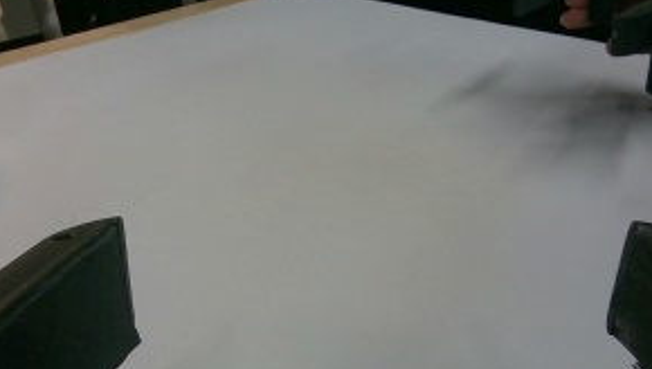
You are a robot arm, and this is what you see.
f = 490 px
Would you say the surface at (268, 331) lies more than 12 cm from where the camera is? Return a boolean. True
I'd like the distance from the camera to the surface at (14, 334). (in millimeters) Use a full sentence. The camera is separated from the surface at (14, 334) by 61 mm.
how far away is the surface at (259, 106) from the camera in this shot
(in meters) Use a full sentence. The depth of the surface at (259, 106) is 0.370 m.
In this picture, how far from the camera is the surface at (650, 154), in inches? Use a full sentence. From where the picture was taken, the surface at (650, 154) is about 13.1 in away.
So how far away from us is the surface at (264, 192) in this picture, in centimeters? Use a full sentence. The distance between the lens and the surface at (264, 192) is 27.5 cm.
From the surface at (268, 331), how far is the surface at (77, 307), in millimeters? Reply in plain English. Straight-line distance, the surface at (268, 331) to the surface at (77, 307): 127 mm.
